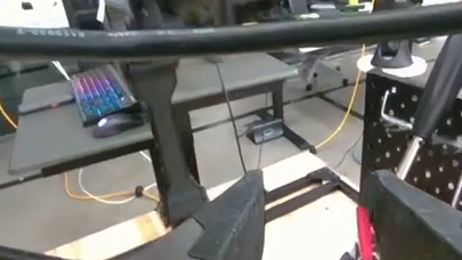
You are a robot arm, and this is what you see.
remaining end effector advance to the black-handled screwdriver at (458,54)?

~21.0 cm.

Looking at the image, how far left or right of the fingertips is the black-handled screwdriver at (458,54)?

Right: 13.1 cm.

